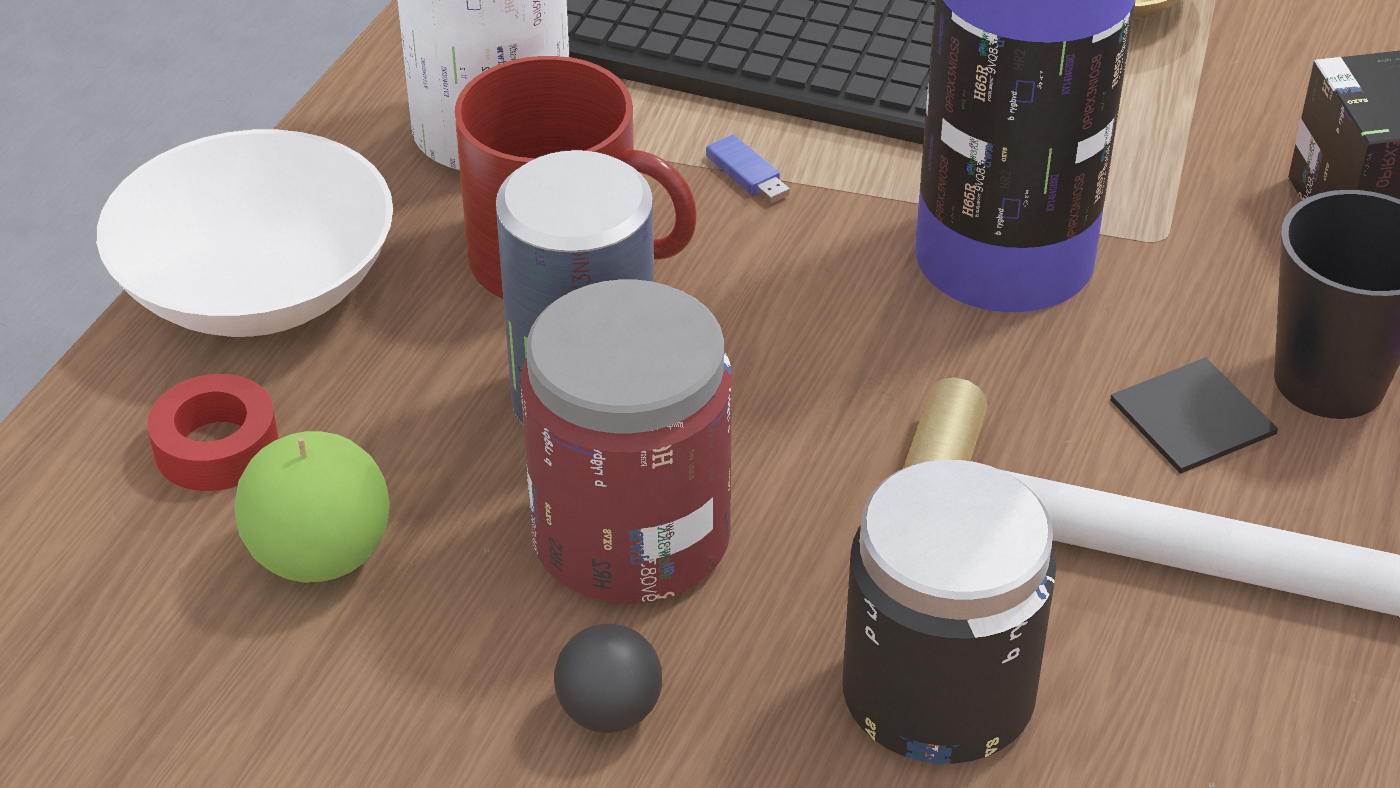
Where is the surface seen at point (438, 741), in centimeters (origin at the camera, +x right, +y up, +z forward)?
(-10.4, -13.8, 91.2)

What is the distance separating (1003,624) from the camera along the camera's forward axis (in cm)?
84.8

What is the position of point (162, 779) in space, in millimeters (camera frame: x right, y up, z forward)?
(-210, -151, 899)

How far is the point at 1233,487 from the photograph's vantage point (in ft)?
3.324

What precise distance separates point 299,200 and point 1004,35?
363 mm

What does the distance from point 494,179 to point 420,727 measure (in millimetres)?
269

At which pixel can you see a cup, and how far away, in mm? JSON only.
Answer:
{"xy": [1330, 319], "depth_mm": 998}

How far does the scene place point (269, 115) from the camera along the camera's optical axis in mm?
2500

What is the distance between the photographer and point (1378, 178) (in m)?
1.089

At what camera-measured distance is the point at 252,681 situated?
36.80 inches

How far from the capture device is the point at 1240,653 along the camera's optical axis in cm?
94.5

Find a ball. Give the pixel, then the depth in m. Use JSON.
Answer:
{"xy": [608, 678], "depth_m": 0.887}

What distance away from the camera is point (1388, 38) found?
1.260m

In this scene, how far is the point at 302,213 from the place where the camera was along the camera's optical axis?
3.721 feet

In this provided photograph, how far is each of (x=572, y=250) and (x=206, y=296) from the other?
23.9cm

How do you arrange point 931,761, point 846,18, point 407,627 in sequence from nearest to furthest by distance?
point 931,761
point 407,627
point 846,18

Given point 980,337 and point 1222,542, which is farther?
point 980,337

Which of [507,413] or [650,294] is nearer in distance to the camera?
[650,294]

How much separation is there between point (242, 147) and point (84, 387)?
0.492 feet
